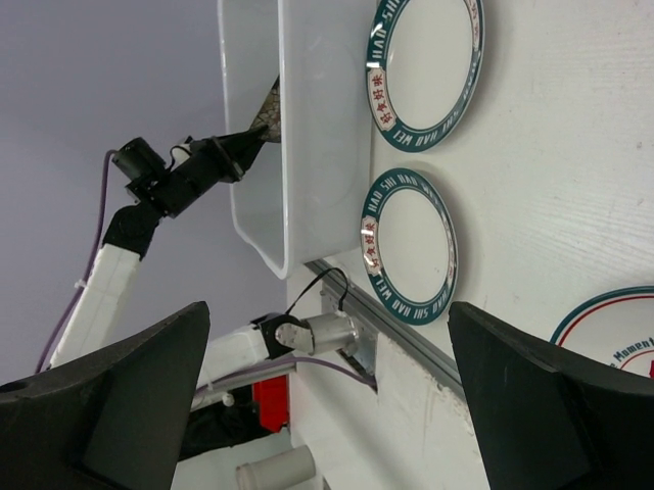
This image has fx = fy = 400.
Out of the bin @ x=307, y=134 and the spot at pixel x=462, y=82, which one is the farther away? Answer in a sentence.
For the bin @ x=307, y=134 versus the spot at pixel x=462, y=82, the deeper object is the bin @ x=307, y=134.
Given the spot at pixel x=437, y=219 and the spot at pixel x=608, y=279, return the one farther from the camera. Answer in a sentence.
In terms of distance to the camera, between the spot at pixel x=437, y=219 and the spot at pixel x=608, y=279 the larger belongs to the spot at pixel x=437, y=219.
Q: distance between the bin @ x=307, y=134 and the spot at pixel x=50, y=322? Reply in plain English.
Straight-line distance, the bin @ x=307, y=134 to the spot at pixel x=50, y=322: 25.4 inches.
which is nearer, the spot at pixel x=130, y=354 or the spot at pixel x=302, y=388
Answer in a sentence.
Checking the spot at pixel x=130, y=354 against the spot at pixel x=302, y=388, the one with less depth is the spot at pixel x=130, y=354.
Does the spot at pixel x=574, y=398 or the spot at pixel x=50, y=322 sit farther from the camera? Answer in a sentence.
Comparing how far the spot at pixel x=574, y=398 and the spot at pixel x=50, y=322 are from the camera, the farther is the spot at pixel x=50, y=322.
